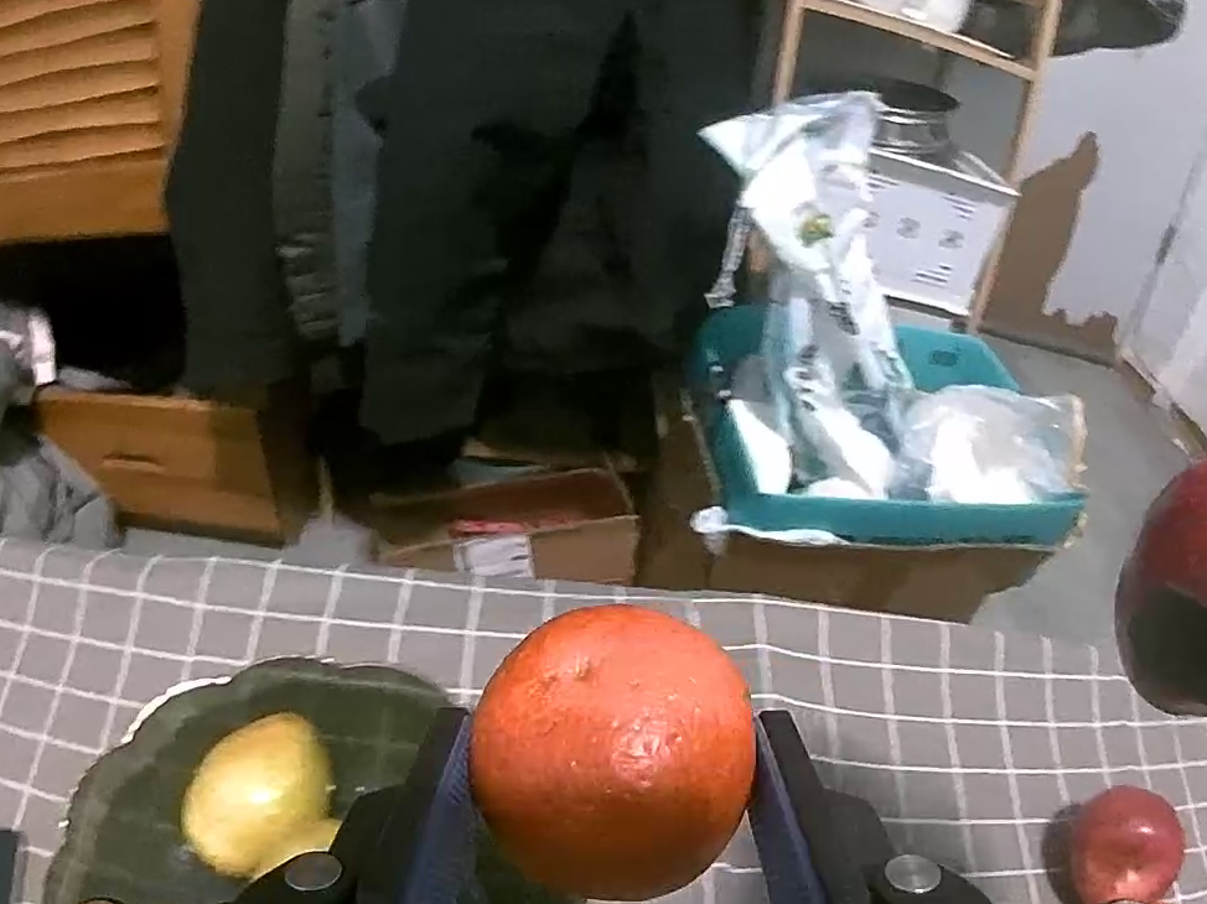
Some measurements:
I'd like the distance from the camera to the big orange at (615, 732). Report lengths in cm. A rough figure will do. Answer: About 10 cm from the camera.
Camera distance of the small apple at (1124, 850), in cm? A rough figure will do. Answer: 30 cm or so.
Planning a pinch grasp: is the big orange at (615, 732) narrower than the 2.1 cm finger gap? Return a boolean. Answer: false
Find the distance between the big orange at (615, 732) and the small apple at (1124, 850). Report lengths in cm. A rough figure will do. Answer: Looks like 36 cm.
